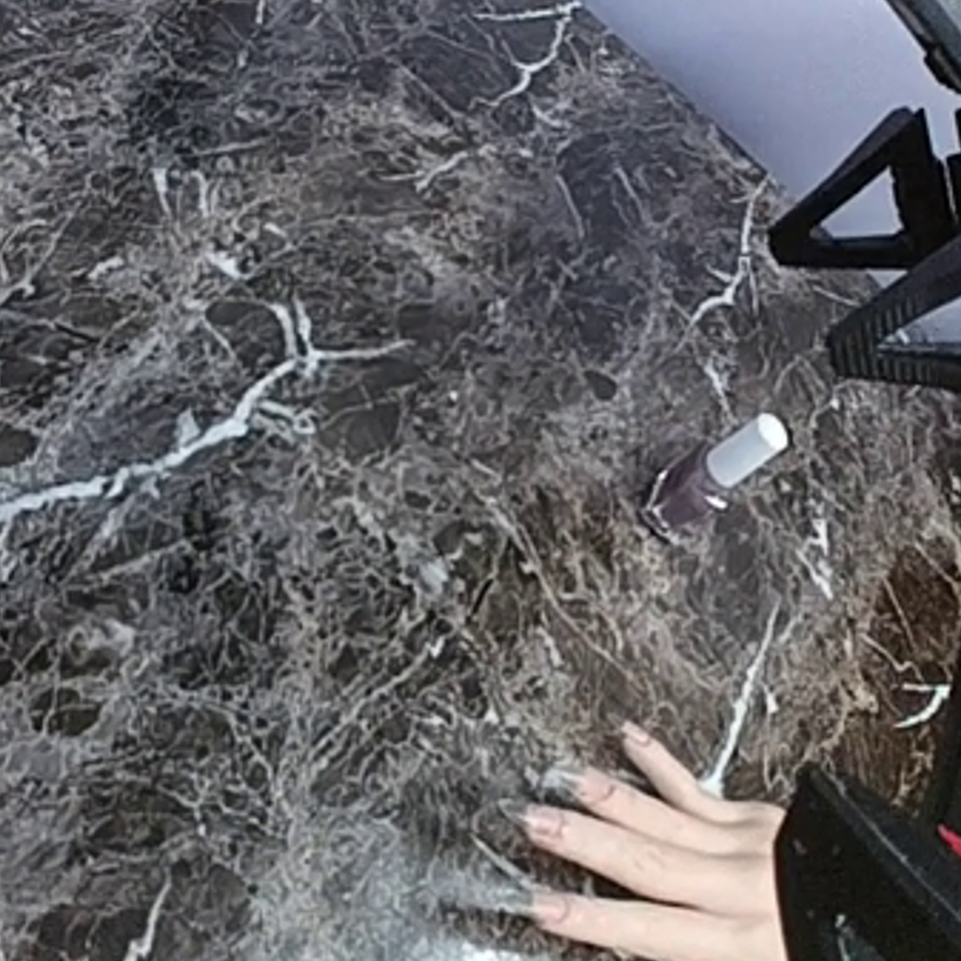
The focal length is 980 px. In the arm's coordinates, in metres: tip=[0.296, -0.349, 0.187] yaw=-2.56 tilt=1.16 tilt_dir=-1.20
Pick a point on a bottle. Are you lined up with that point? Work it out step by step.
Bottle: pixel (694, 486)
Where the gripper would land, going straight down: (98, 937)
Gap right in the image ≈ 0.201 m
Gap up in the image ≈ 0.169 m
Image right, in the arm's axes = (cos(yaw), sin(yaw)) = (cos(-2.56), sin(-2.56)) = (-0.836, -0.549)
Image up, in the arm's axes = (-sin(yaw), cos(yaw)) = (0.549, -0.836)
Move = gap right × image right + gap up × image up = 0.201 × (-0.836, -0.549) + 0.169 × (0.549, -0.836) = (-0.075, -0.252) m
Target = tip + move = (0.296, -0.349) + (-0.075, -0.252) = (0.221, -0.601) m
Length of the move = √((-0.075)² + (-0.252)²) = 0.263 m
Lined up (within 0.02 m)? 0.263 ≥ 0.02, so no
